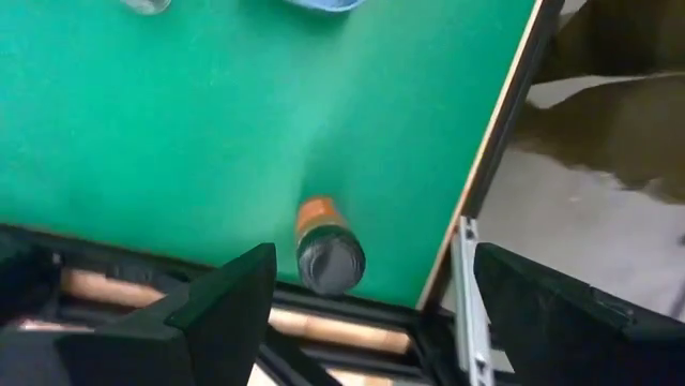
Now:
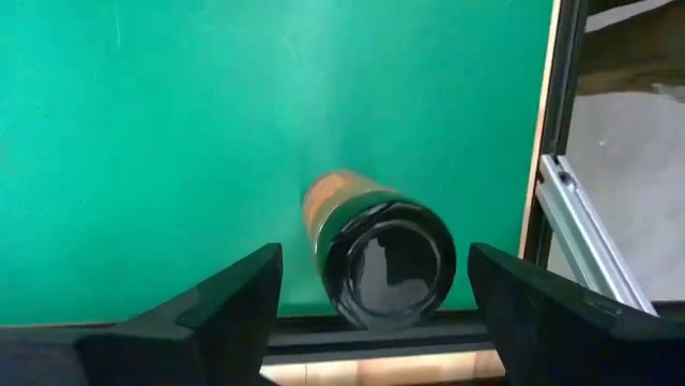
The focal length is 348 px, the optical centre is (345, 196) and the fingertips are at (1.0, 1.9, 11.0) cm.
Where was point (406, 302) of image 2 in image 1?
[334, 283]
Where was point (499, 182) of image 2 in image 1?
[428, 227]
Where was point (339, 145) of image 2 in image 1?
[330, 179]
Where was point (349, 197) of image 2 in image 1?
[321, 224]
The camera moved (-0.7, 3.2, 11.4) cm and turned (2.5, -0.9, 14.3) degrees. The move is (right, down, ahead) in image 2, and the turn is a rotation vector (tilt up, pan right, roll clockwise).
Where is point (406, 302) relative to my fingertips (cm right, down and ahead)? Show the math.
Same point in image 1: (334, 283)
Lens distortion: small
Corrected for the turn = (334, 283) rotated by (-2.5, 0.9, -14.3) degrees = (363, 299)
Shift in x = 363 - 406 = -43 px
Pixels from centre = 363 - 345 = 18 px
Depth = (focal length * move right - pixels from centre * move ahead) / shift = (348 * (-0.7) - 18 * 11.4) / (-43) = (-243.6 - 205.2) / (-43) = -448.8 / (-43) = 10.4 cm
Right of the camera = (x - centre x) * depth / focal length = (406 - 345) * 10.4 / 348 = 1.8 cm
Down from the camera = (y - centre y) * depth / focal length = (302 - 196) * 10.4 / 348 = 3.2 cm
From the fingertips = (right, down, depth) - fingertips = (1.8, 3.2, 10.4) - (1.0, 1.9, 11.0) = (0.8, 1.3, -0.6) cm
Between the fingers? maybe
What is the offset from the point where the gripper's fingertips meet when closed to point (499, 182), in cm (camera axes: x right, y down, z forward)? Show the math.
Same point in image 1: (428, 227)
Lens distortion: small
Corrected for the turn = (428, 227) rotated by (-2.5, 0.9, -14.3) degrees = (441, 220)
Shift in x = 441 - 499 = -58 px
Pixels from centre = 441 - 345 = 96 px
Depth = (focal length * move right - pixels from centre * move ahead) / shift = (348 * (-0.7) - 96 * 11.4) / (-58) = (-243.6 - 1094.4) / (-58) = -1338 / (-58) = 23.1 cm
Right of the camera = (x - centre x) * depth / focal length = (499 - 345) * 23.1 / 348 = 10.2 cm
Down from the camera = (y - centre y) * depth / focal length = (182 - 196) * 23.1 / 348 = -0.9 cm
From the fingertips = (right, down, depth) - fingertips = (10.2, -0.9, 23.1) - (1.0, 1.9, 11.0) = (9.2, -2.8, 12.1) cm
Between the fingers? no
